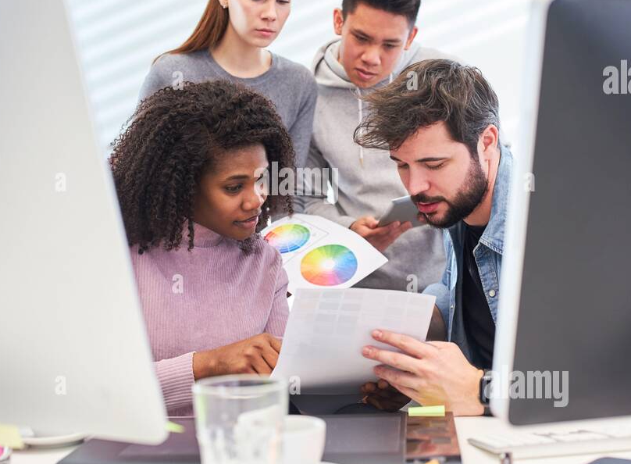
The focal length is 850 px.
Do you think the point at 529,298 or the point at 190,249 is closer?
the point at 529,298

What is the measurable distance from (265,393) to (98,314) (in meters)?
0.16

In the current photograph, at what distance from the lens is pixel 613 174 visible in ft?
2.35

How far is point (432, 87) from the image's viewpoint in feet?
7.10

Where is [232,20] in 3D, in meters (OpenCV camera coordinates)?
(-0.28, -0.72, 2.88)

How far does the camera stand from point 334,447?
1.03 m

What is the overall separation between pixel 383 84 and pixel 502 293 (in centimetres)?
218

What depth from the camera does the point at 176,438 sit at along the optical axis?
43.4 inches

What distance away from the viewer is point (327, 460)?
972 millimetres

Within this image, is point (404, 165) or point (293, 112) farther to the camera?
point (293, 112)

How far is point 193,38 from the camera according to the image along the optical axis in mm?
2929

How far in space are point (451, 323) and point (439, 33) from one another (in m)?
1.42

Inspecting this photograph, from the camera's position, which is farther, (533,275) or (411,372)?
(411,372)

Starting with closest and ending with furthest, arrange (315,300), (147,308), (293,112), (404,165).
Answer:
(315,300), (147,308), (404,165), (293,112)

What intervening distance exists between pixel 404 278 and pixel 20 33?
2.06 meters

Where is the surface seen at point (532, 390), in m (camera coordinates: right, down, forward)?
(0.18, 0.13, 0.73)

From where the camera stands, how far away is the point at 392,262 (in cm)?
267

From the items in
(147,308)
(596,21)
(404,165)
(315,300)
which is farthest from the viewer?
(404,165)

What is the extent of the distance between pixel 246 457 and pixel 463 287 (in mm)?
1357

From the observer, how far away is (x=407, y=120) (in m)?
2.13

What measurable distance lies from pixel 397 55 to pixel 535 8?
2.17 metres

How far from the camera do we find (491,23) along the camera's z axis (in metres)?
3.08

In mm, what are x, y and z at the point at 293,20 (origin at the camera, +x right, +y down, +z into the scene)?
(-81, -765, 3066)
